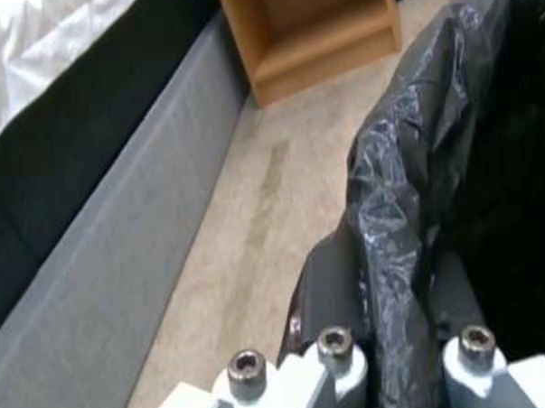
Operator: At what distance from the camera does the spot at column 310, row 365 appear?
Robot: The camera is 86 mm from the spot at column 310, row 365.
Operator: What's the 3D distance the spot at column 230, row 191 to the spot at column 261, row 149?
Robot: They're about 129 mm apart.
Operator: Depth reading at the spot at column 454, row 143?
Robot: Estimated at 118 mm.
Operator: Need to know the nearer one: the spot at column 192, row 328 or the spot at column 261, row 149.
Robot: It looks like the spot at column 192, row 328 is nearer.
Operator: What distance separates the spot at column 230, row 191 from the camera?
Robot: Maybe 978 mm.
Operator: Tell me how far into the scene the spot at column 202, row 15 sits, measured from the camera.
Robot: About 1252 mm.
Operator: Depth reading at the spot at column 222, row 199?
Robot: I'd estimate 965 mm.
